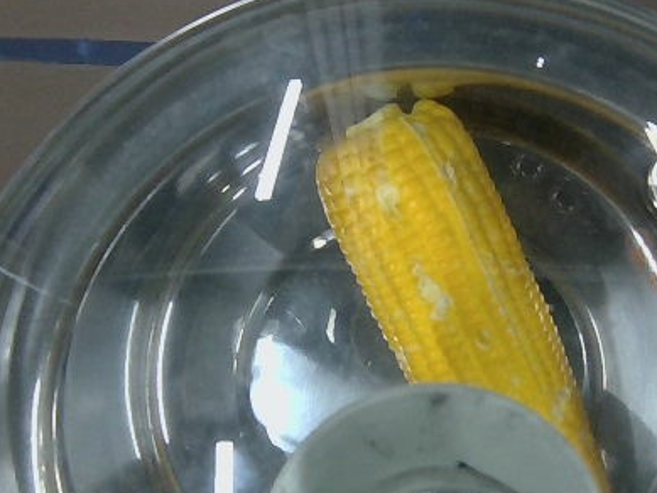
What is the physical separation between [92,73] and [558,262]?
19.9 cm

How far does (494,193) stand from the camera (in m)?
0.236

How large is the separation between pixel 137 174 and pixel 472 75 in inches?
3.48

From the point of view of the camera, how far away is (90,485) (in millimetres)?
235

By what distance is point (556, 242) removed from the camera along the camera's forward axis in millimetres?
273

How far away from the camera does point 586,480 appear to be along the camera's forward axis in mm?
153

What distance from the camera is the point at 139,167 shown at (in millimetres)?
203

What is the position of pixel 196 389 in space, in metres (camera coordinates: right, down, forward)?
(-0.048, 0.052, 0.284)

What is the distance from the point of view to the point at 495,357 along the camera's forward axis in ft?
0.737

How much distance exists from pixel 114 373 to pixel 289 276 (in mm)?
71

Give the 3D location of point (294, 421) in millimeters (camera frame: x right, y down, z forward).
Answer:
(-13, 66, 292)

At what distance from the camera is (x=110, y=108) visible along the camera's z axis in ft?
0.633

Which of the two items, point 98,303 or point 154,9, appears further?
point 154,9

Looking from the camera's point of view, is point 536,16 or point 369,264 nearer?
point 536,16

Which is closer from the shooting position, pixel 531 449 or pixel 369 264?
pixel 531 449

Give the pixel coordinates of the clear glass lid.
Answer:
[88,404]

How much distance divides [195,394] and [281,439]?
3.6cm

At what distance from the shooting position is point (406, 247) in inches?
8.87
